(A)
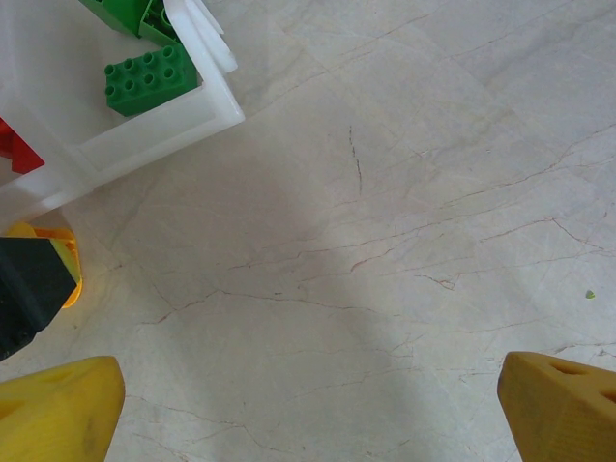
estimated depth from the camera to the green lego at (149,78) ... 0.263 m.
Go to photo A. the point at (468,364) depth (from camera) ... 0.205 m.
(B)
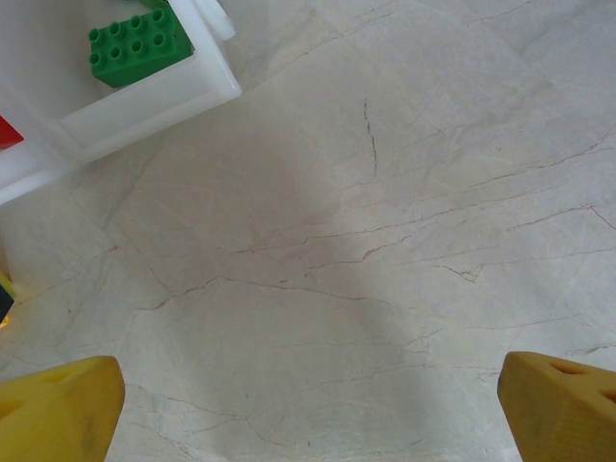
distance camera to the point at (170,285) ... 0.245 m.
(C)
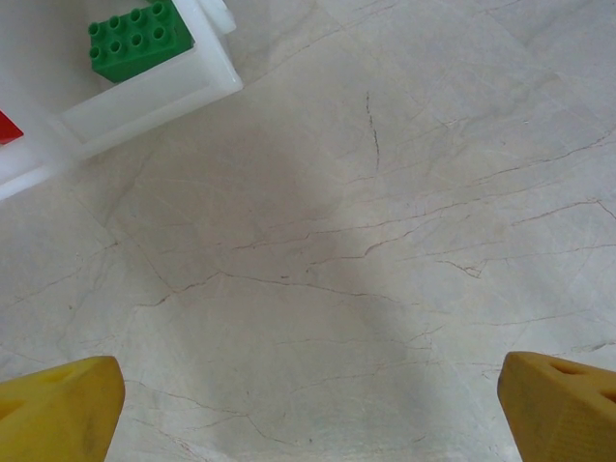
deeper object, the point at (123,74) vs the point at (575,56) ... The point at (123,74).
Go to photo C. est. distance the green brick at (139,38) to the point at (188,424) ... 0.244 m.
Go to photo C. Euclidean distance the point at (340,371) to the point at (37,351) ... 0.226 m.
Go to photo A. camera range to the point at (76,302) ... 0.284 m.
